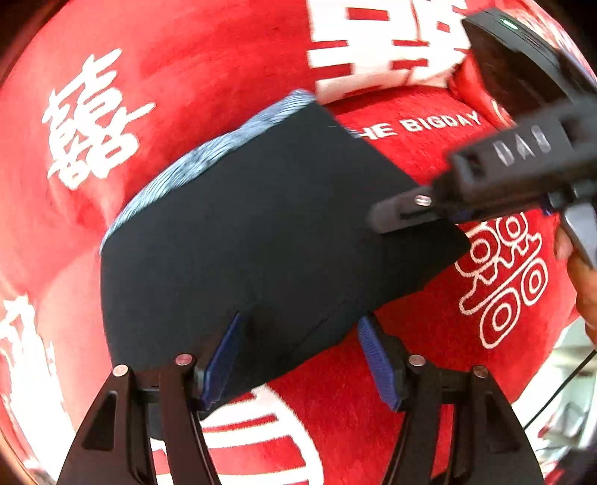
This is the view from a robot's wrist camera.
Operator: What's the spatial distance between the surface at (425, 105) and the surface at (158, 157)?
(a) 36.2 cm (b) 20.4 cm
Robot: a
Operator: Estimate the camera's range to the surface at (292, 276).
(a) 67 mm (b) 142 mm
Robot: b
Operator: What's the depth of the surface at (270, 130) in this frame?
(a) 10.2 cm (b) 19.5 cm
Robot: b
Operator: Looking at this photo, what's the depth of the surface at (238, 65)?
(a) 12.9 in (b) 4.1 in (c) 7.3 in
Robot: c
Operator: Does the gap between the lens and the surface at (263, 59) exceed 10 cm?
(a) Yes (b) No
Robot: a
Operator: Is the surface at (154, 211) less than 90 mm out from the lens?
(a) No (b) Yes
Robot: a
